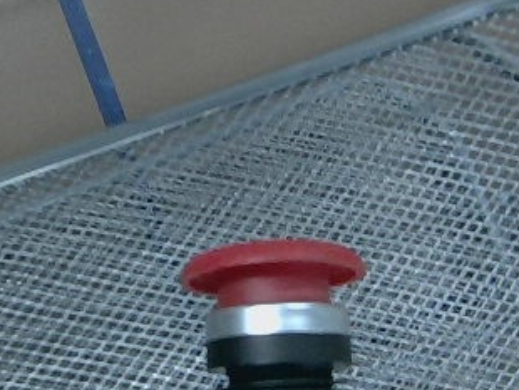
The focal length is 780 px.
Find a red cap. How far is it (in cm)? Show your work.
Position in the image: (262, 271)
Opposite edges: (181, 277), (365, 267)
Size in pixels = √((365 − 181)² + (277 − 267)²) = 184 px
Real size ≈ 3.7 cm
Distance from the camera = focal length × real size / size in pixels = 780 × 3.7 / 184 = 15.7 cm
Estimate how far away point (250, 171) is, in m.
0.352
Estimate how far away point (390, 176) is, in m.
0.357
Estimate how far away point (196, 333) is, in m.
0.351
